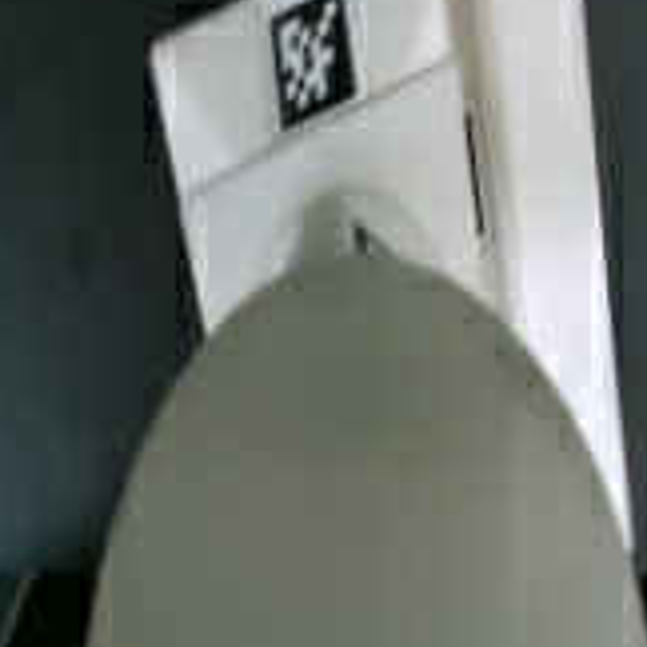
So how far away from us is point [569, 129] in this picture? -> 6.1 inches
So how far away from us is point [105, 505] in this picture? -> 8.1 inches
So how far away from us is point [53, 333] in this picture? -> 7.6 inches
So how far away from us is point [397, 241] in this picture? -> 4.9 inches
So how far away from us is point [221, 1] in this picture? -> 6.9 inches
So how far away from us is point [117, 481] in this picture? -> 8.0 inches
